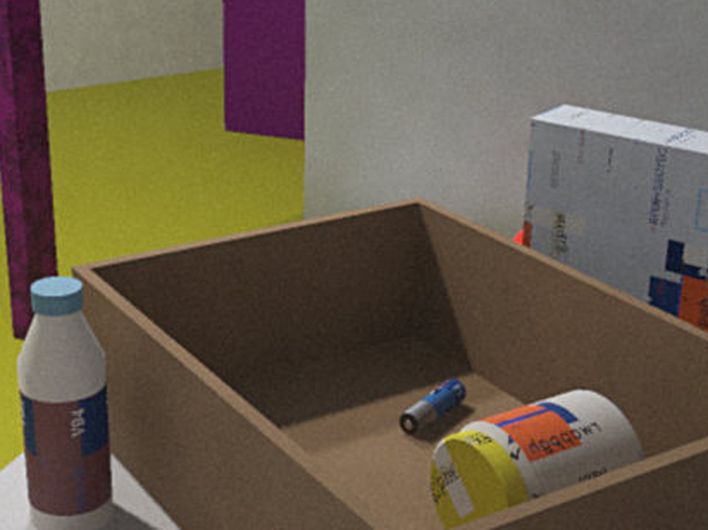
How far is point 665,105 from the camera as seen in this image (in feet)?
3.897

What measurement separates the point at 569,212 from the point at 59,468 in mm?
442

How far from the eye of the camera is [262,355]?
38.67 inches

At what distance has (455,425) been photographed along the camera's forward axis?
921 mm

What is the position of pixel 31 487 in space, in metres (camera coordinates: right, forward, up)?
(-0.200, 0.782, -0.139)

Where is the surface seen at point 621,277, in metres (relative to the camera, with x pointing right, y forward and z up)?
(0.202, 0.978, -0.010)

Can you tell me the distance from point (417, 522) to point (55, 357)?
249 millimetres

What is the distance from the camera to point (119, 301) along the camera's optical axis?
2.693ft

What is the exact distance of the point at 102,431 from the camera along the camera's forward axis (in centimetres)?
77.7

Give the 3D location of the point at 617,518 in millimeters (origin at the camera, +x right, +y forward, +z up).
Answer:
(131, 643, -127)

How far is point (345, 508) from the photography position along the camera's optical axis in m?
0.608

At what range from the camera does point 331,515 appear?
62.1 cm

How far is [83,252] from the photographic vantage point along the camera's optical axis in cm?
291.8

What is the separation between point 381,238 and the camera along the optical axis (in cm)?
101.0
